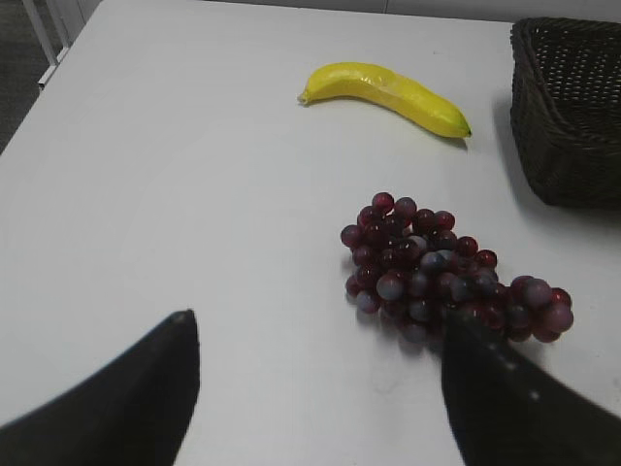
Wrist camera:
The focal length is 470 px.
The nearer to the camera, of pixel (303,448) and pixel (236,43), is pixel (303,448).
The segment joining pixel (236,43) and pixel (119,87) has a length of 15.7cm.
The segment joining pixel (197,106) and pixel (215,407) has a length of 33.2cm.
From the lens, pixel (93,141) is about 49.3cm away.
